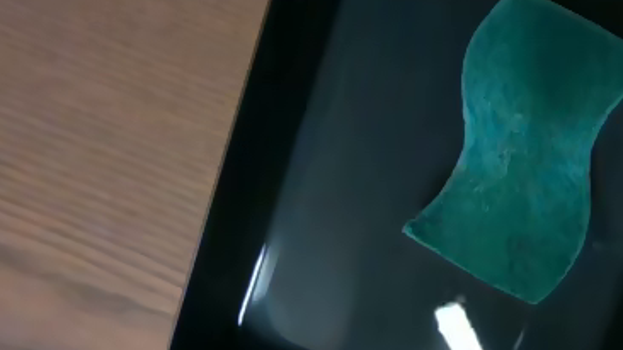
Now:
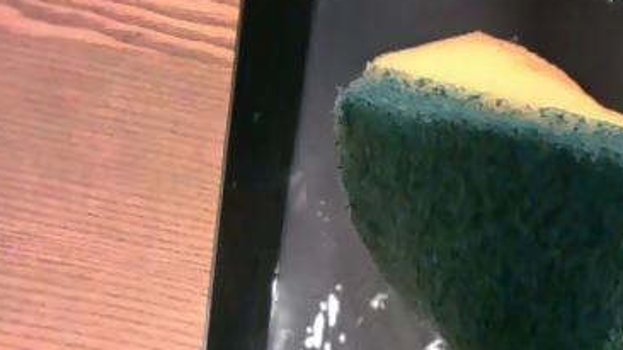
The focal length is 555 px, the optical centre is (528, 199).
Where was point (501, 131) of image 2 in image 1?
moved
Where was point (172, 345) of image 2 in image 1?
[177, 211]
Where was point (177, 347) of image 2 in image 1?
[181, 213]
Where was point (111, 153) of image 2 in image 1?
[154, 18]
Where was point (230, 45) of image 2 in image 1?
out of view
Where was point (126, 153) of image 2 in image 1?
[169, 21]
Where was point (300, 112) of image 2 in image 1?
[337, 8]
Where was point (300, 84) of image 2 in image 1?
out of view
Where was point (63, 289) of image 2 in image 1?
[86, 140]
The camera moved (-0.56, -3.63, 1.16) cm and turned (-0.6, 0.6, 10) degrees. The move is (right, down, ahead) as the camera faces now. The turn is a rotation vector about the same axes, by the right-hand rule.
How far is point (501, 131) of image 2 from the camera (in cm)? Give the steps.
Same point in image 1: it moved, so can't triangulate
Estimated depth ≈ 5.7 cm
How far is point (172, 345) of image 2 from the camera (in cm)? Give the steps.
Same point in image 1: (177, 211)
Lens distortion: small
Corrected for the turn = (177, 211) rotated by (0.6, -0.6, -10) degrees = (176, 267)
Shift in y = 267 - 345 = -78 px
Pixels from centre = 267 - 199 = 68 px
Depth = (focal length · move down - pixels from centre · move ahead) / shift = (555 · (-3.63) - 68 · 1.16) / (-78) = (-2014.65 - 78.88) / (-78) = -2093.53 / (-78) = 26.8 cm
